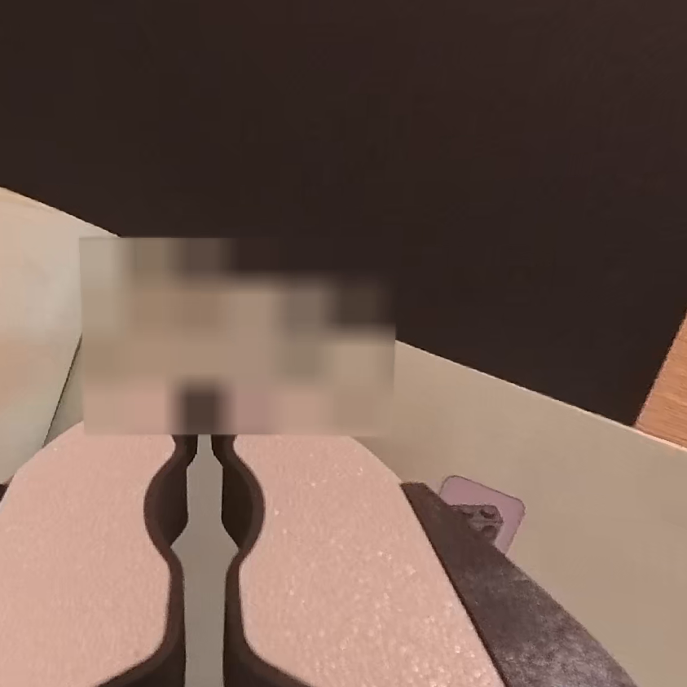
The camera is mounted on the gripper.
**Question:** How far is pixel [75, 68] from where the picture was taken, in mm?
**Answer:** 163

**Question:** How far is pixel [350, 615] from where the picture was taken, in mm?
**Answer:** 74

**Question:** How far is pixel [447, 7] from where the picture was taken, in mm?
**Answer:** 170

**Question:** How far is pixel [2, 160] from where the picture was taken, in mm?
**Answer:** 160

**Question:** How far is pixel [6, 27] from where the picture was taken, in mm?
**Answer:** 164

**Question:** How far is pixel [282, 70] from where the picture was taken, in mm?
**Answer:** 166

